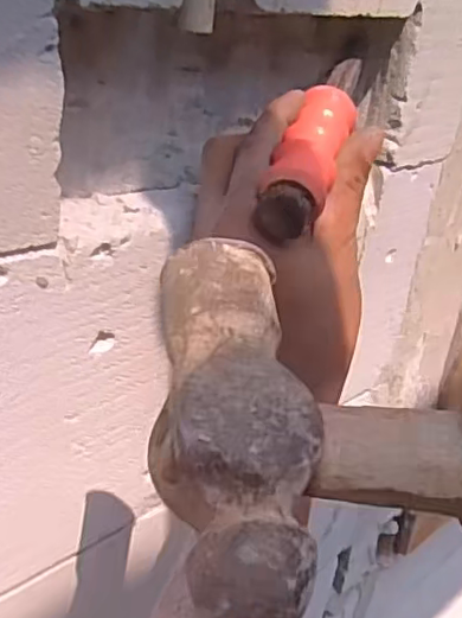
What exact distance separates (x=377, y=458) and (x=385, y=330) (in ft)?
1.253

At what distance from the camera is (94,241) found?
1.082 feet

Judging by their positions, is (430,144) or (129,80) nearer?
(129,80)

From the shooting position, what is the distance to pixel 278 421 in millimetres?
171

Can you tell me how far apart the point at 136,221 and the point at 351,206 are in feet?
0.343

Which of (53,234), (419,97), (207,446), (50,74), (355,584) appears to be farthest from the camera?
(355,584)

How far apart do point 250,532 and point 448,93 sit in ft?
1.330

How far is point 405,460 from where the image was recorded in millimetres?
188

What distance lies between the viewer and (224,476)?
0.163m

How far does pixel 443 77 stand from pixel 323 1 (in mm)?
139

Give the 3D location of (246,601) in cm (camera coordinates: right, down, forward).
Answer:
(0.3, 5.9, 14.7)

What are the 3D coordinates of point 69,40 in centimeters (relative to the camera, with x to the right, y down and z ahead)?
(-7.2, -12.0, 31.8)

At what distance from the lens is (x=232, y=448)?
16.2cm

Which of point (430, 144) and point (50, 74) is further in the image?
point (430, 144)

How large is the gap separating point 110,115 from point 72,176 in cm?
3.5

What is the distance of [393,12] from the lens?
400mm

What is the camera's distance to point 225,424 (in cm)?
16.6

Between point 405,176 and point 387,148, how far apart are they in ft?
0.109

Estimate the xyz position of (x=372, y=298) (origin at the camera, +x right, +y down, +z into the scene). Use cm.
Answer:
(10.6, -0.8, 52.8)

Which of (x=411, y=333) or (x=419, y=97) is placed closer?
(x=419, y=97)

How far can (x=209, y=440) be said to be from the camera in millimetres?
163

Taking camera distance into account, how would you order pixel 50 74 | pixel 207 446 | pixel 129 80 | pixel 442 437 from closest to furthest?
pixel 207 446
pixel 442 437
pixel 50 74
pixel 129 80

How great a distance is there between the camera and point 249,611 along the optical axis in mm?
147
